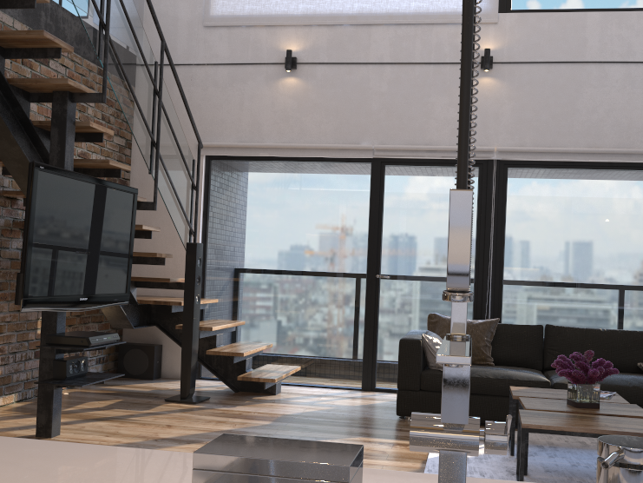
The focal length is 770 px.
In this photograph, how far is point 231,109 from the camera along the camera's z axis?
276 inches

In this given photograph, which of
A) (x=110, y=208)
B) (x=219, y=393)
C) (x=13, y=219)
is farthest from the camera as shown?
(x=219, y=393)

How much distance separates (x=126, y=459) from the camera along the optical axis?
48.3 inches

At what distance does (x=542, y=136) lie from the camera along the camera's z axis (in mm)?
6475

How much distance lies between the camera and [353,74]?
6.82 meters

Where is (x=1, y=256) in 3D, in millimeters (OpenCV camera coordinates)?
(-2171, 104, 5277)

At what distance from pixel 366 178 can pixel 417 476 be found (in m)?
5.71

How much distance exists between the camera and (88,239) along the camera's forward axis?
4.50 metres

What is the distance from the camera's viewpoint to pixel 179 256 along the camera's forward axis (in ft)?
23.1

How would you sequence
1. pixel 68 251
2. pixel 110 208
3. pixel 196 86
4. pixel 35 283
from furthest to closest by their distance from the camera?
1. pixel 196 86
2. pixel 110 208
3. pixel 68 251
4. pixel 35 283

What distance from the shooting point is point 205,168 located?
709cm

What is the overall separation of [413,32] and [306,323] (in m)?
2.72

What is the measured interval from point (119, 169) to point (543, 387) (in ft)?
10.5

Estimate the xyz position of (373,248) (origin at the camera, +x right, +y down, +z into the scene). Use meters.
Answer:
(0.46, 0.07, 6.76)

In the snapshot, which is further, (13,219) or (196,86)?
(196,86)

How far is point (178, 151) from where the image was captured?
227 inches

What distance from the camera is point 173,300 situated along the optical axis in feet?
20.9

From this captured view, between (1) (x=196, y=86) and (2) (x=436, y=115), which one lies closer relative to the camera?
(2) (x=436, y=115)

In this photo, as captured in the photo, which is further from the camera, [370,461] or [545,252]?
[545,252]

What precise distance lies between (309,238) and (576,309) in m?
2.39

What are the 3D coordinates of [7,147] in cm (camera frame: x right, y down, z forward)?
(-183, -55, 454)

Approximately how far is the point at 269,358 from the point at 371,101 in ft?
8.06

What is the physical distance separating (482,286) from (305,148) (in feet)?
6.43
